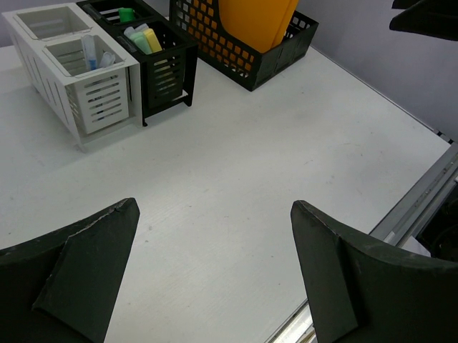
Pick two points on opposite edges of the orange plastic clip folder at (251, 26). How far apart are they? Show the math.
Physical size ≈ 13.6 cm
Endpoints: (223, 26), (287, 26)
Size in pixels = 287 − 223 = 64 px
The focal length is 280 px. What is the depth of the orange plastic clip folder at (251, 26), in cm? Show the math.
Depth = focal length × physical size / size in pixels = 280 × 13.6 / 64 = 59.5 cm
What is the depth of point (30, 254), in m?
0.075
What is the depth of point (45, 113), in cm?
47.4
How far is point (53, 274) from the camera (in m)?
0.078
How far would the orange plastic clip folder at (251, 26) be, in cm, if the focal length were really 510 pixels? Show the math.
Depth = focal length × physical size / size in pixels = 510 × 13.6 / 64 = 108.4 cm
